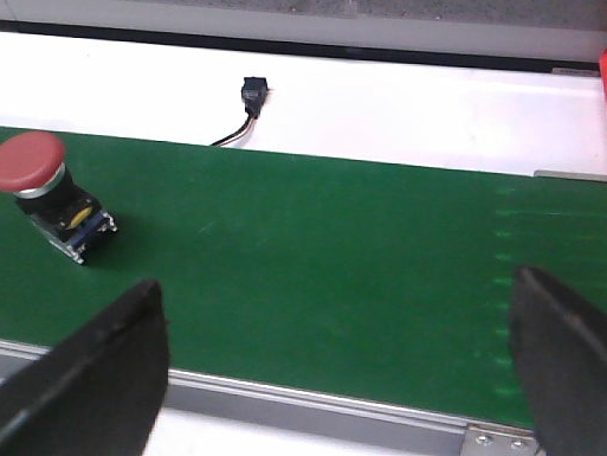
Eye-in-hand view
the red cap seen at (25, 162) sideways distance from gripper:
left by 155 mm
the connector seen at (254, 91) left-right offset:
left by 71 mm
depth reading for the green conveyor belt:
318 mm
